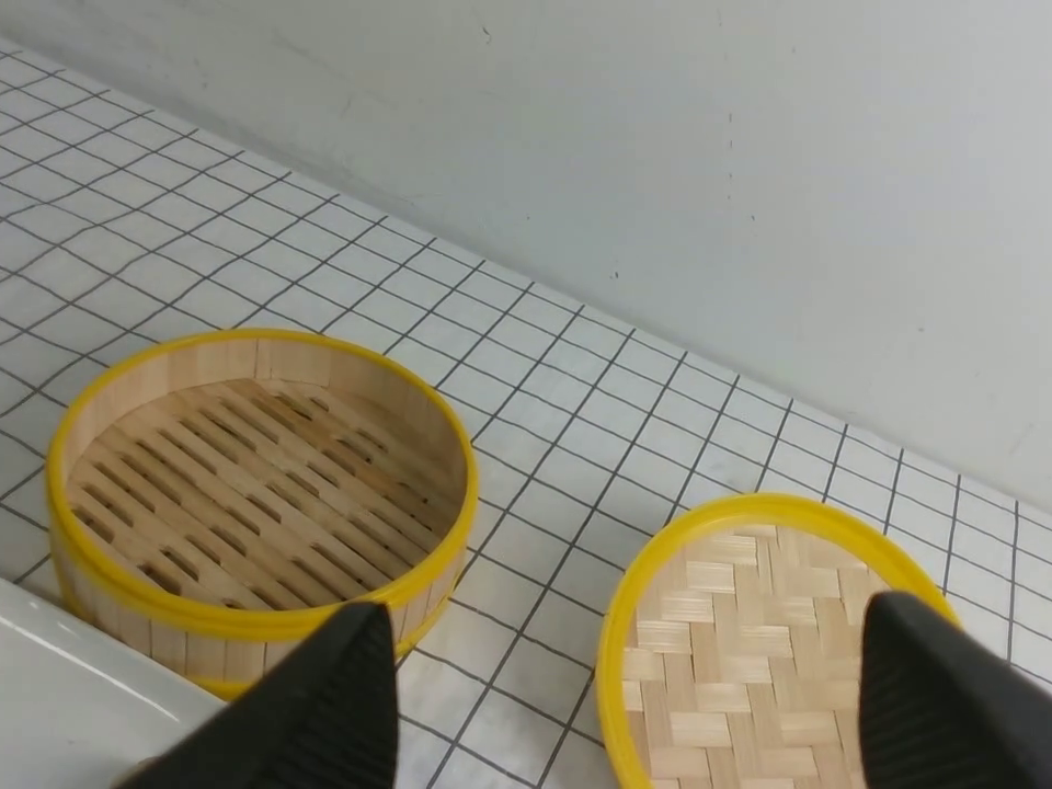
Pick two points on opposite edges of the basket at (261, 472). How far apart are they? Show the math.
Actual size ≈ 22.5 cm
Edge pixels: (53, 557), (471, 450)
Size in the image = √((471 − 53)² + (557 − 450)²) = 431 px
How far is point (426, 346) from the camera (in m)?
0.76
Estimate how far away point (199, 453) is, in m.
0.59
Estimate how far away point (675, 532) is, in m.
0.57
